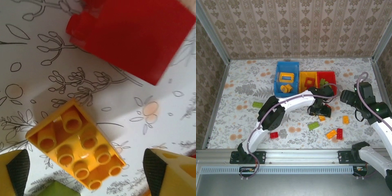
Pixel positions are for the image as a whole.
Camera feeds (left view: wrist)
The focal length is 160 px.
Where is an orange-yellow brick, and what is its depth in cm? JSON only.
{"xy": [75, 149], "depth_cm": 9.0}
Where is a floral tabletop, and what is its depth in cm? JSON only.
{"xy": [0, 61], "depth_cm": 8.0}
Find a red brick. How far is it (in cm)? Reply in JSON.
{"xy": [134, 36], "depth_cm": 6.0}
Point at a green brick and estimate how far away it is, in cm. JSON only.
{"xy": [58, 188], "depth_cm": 12.0}
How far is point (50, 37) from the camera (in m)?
0.081
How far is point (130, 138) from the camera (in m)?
0.125
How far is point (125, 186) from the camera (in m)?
0.151
